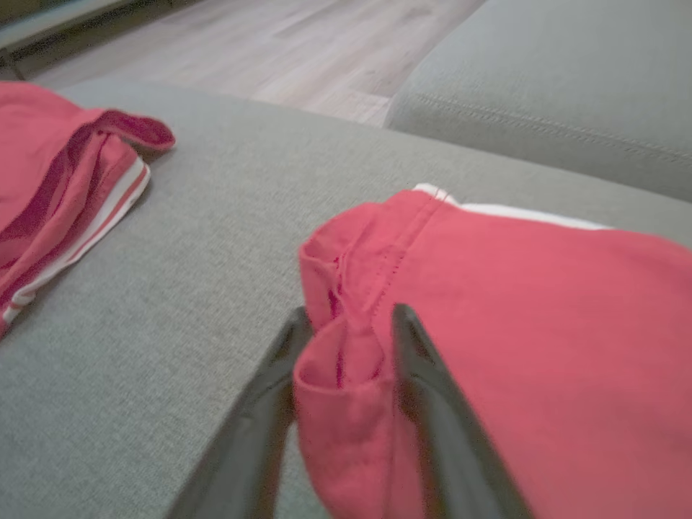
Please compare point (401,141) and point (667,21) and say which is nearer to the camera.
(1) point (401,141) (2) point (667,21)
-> 1
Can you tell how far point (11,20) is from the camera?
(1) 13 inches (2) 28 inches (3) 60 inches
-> 3
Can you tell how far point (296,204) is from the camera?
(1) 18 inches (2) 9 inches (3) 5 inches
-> 2
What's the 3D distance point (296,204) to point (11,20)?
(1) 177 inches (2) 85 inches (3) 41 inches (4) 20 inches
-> 2
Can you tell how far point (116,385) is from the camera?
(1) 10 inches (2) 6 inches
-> 2
